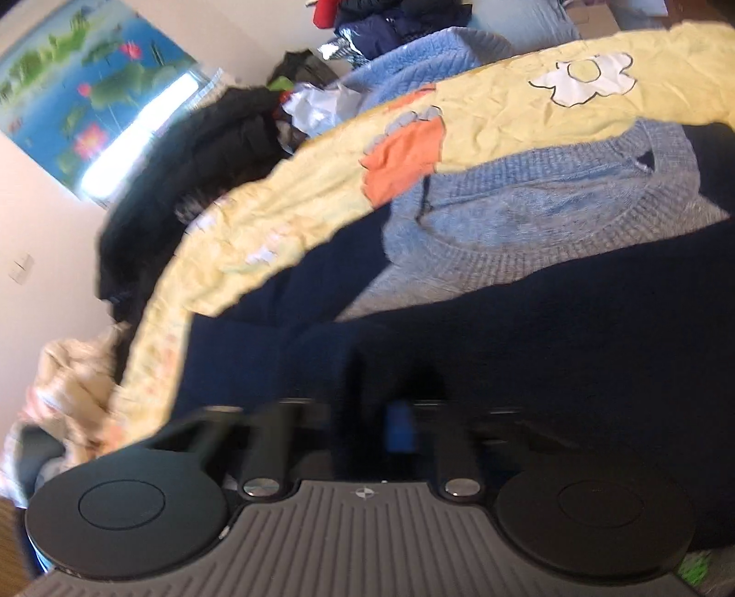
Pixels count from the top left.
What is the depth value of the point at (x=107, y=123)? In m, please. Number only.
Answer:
1.391
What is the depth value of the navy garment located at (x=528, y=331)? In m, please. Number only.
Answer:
0.123
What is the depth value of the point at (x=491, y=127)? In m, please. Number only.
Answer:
0.226
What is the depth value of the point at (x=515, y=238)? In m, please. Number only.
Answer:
0.165
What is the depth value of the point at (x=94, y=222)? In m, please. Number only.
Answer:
1.458
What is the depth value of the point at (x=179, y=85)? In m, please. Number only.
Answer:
1.668
